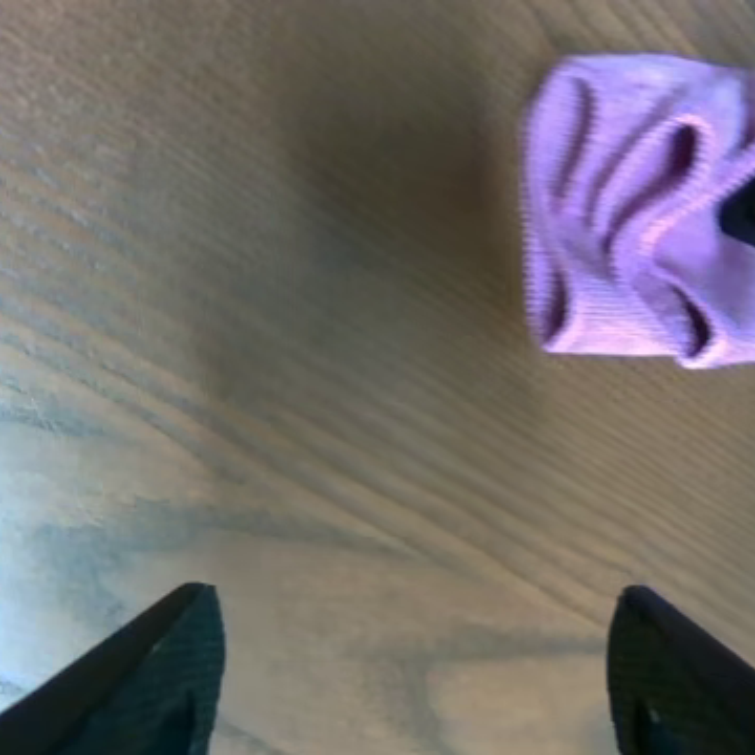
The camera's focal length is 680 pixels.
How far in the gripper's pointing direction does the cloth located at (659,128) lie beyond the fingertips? 7 inches
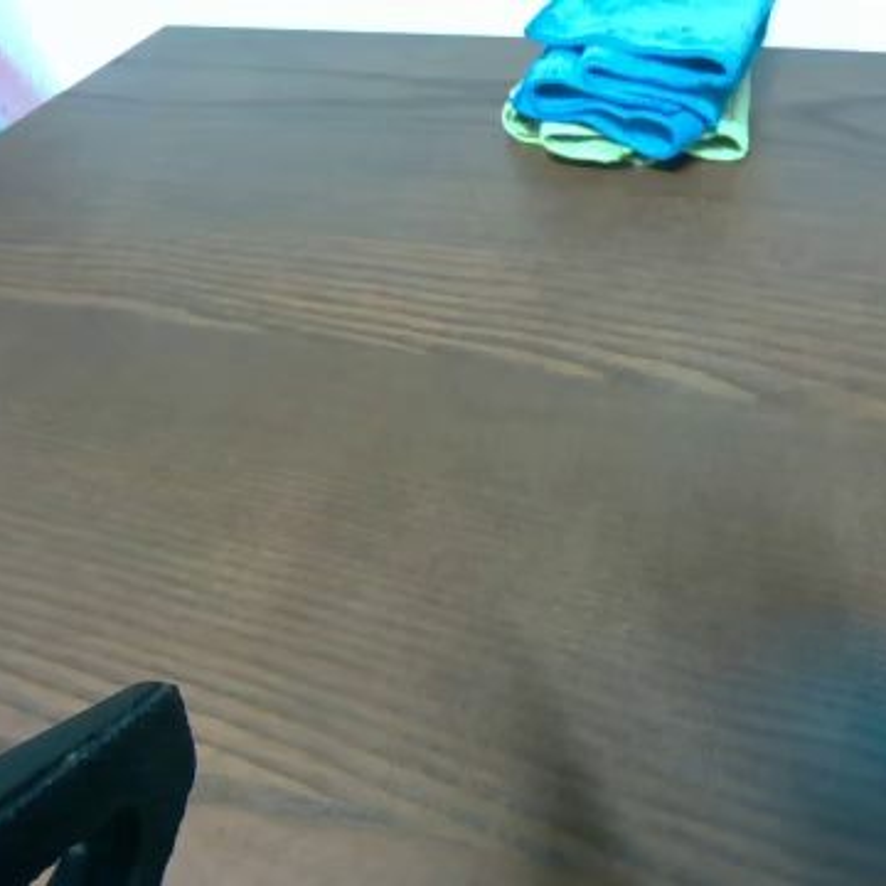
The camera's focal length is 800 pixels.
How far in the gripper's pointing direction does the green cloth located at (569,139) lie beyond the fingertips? 16 inches
